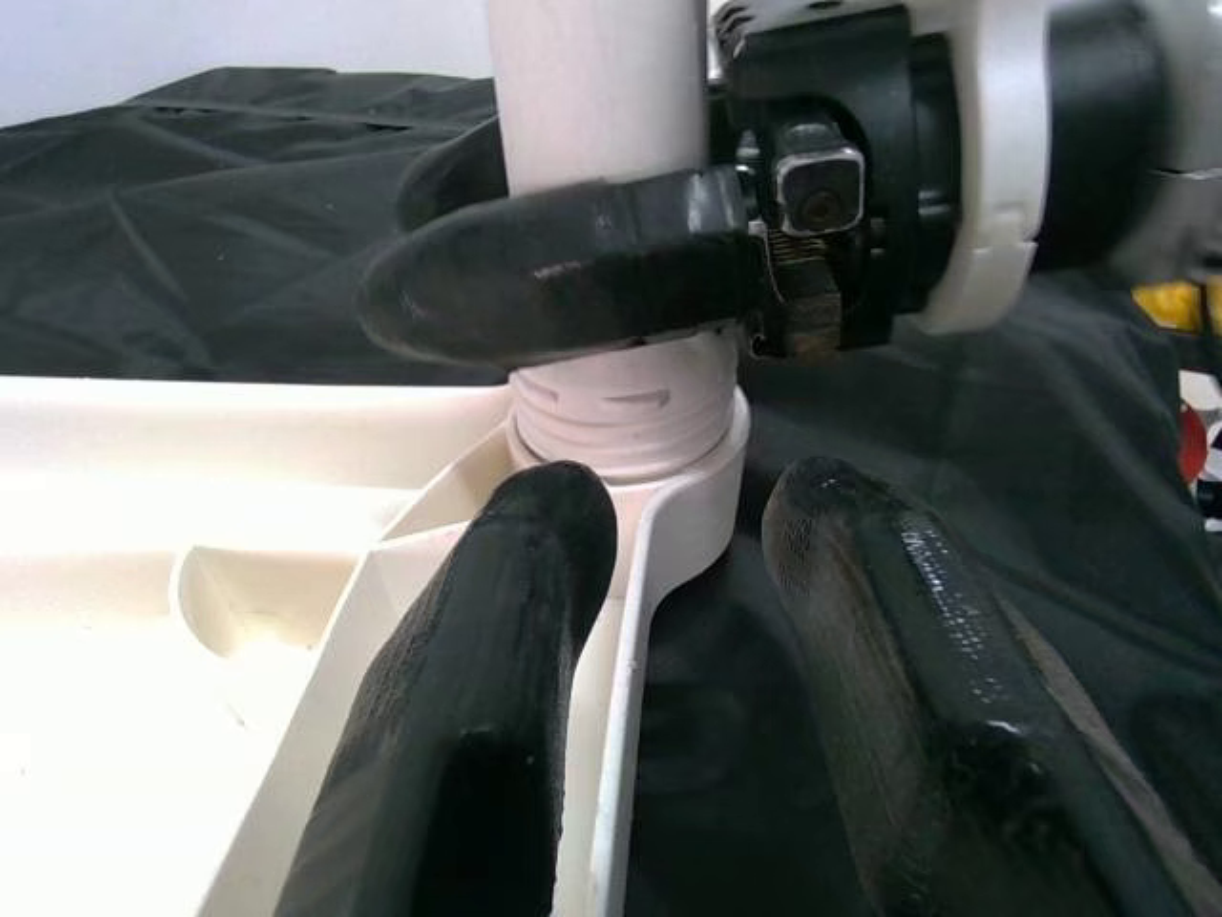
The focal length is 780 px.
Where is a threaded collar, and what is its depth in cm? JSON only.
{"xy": [623, 411], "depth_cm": 15.6}
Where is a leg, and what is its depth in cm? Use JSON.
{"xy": [590, 77], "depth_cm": 11.6}
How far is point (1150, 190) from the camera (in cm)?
11.8
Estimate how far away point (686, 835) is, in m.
0.156
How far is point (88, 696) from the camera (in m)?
0.176
